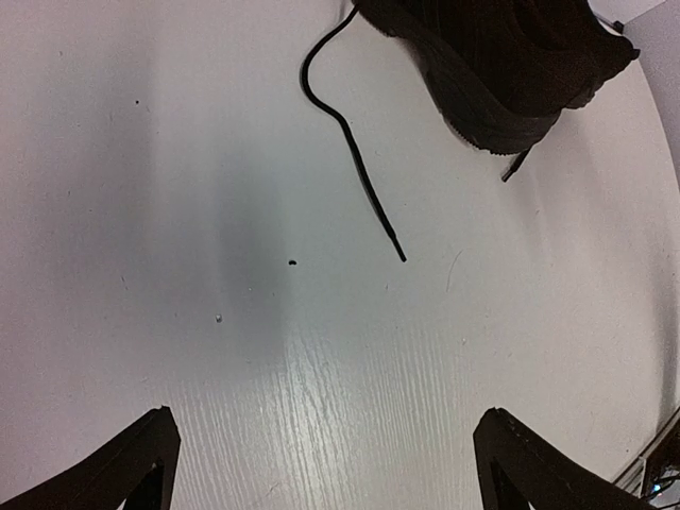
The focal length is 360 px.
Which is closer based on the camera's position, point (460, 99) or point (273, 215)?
point (273, 215)

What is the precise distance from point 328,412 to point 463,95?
0.852 feet

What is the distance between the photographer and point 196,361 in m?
0.198

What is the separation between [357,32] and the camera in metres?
0.259

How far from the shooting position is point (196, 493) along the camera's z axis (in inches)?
7.28

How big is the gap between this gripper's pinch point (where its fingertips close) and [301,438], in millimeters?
138

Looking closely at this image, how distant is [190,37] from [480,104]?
229 millimetres

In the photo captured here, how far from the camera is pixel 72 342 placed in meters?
0.175

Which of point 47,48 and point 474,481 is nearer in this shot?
point 47,48

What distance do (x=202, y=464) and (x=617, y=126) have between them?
23.82 inches

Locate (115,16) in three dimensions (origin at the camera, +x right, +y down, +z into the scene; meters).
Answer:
(-0.163, -0.175, 0.200)

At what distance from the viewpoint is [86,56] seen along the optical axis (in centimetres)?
19.2

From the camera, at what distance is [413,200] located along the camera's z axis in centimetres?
25.4

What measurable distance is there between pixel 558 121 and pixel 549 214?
11.7 cm

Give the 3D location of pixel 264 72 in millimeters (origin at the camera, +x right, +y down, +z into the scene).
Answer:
(-47, -123, 231)

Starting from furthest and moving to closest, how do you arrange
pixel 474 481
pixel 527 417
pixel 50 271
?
pixel 527 417 → pixel 474 481 → pixel 50 271

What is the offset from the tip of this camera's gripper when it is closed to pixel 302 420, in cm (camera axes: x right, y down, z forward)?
(-1.9, 5.7, 11.9)

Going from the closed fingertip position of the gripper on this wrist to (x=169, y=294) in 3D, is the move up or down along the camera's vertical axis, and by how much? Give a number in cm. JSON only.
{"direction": "up", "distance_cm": 2.5}

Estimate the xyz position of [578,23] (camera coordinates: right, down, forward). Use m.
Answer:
(0.231, -0.209, 0.237)

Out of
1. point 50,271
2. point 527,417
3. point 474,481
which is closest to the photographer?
point 50,271

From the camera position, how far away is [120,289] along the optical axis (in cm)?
18.9

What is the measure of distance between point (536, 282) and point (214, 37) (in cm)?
32.9

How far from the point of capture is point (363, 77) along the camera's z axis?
0.255 meters

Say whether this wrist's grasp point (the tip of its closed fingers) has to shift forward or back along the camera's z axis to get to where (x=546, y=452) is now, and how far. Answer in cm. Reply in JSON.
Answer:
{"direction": "back", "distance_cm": 3.0}

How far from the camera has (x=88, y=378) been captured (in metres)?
0.175

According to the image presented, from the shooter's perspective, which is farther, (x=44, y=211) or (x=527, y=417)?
(x=527, y=417)

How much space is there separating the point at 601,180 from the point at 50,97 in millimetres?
541
